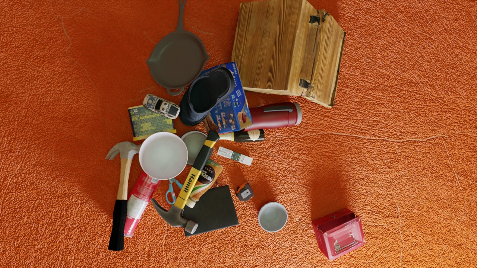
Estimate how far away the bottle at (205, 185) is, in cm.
111.1
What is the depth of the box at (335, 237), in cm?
122.7
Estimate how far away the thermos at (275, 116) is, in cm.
113.7
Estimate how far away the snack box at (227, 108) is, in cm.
107.8
